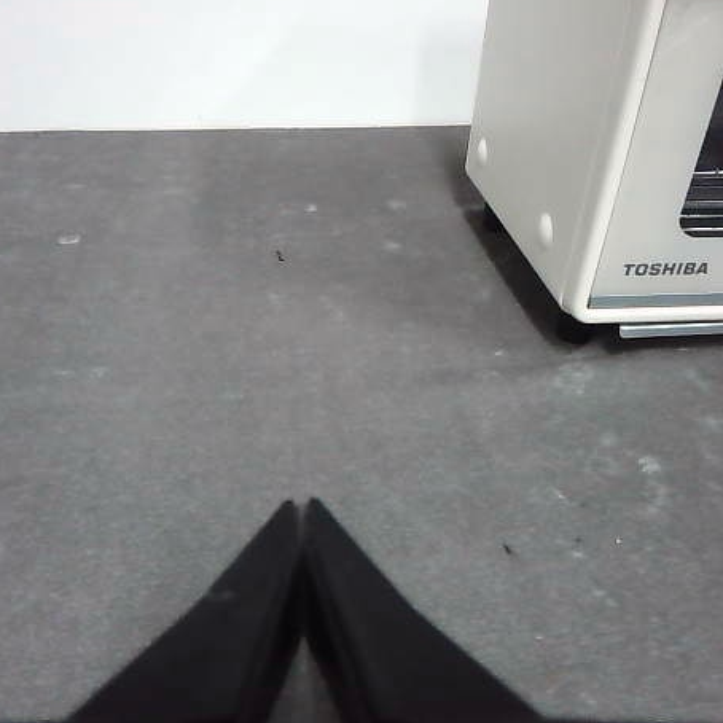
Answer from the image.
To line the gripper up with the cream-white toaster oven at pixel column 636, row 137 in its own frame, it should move 14 centimeters to the right and 5 centimeters up.
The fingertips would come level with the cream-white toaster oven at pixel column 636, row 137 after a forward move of 22 centimeters.
